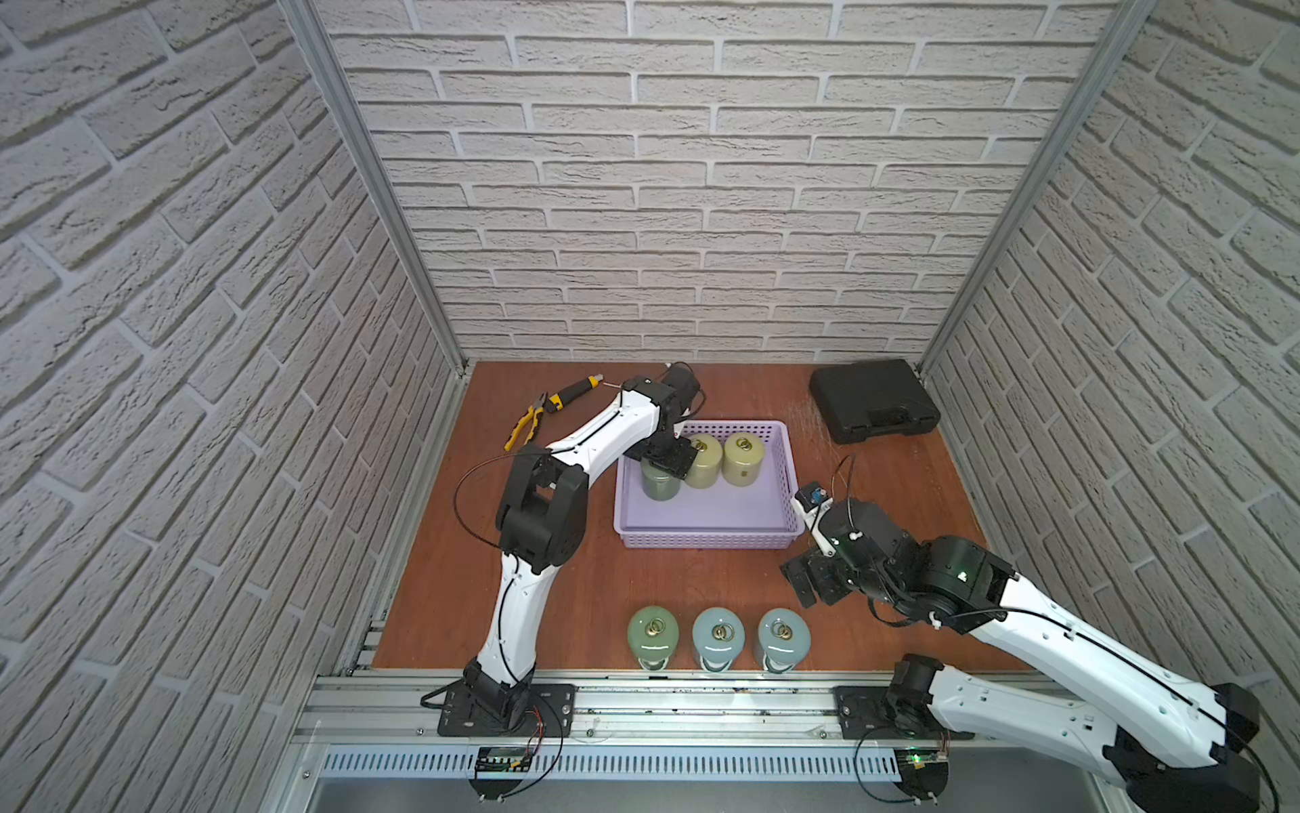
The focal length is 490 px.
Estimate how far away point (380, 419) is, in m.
0.937
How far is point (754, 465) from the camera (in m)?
0.969
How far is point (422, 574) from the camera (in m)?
0.897
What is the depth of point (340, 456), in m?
0.820
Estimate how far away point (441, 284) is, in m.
1.088
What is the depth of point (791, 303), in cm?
113.4
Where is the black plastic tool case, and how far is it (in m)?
(876, 398), 1.088 m
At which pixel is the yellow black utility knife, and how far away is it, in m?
(556, 402), 1.129 m
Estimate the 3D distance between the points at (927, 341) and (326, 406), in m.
1.272
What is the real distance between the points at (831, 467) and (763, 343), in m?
0.358
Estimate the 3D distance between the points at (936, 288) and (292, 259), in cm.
120.5
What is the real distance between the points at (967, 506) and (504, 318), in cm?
109.2
